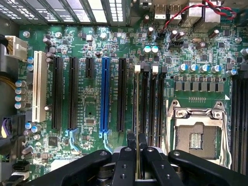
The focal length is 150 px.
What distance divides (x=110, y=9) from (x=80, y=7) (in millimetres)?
32

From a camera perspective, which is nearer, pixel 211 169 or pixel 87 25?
pixel 211 169

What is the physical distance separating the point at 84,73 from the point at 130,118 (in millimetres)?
82

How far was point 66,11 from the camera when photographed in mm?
166

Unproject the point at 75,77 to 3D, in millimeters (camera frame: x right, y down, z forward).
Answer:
(-60, -22, 191)

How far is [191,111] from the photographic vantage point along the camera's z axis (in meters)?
0.189

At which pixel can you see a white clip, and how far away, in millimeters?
[136, 68], 175 millimeters

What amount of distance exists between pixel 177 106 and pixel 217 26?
0.370 ft

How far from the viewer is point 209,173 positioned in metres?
0.082

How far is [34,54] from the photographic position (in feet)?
0.639

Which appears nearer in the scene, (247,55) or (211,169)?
(211,169)

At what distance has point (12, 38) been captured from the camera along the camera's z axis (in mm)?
171

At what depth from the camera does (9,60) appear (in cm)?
18.8

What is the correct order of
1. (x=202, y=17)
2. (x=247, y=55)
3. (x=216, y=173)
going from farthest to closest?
(x=247, y=55) → (x=202, y=17) → (x=216, y=173)

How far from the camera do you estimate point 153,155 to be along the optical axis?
10.2 centimetres

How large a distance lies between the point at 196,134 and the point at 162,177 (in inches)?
5.35

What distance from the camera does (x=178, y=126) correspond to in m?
0.189

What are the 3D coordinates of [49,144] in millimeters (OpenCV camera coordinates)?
(-95, 64, 194)

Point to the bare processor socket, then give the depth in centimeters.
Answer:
(195, 137), 19.0 centimeters

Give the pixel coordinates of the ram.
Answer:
[137, 104]
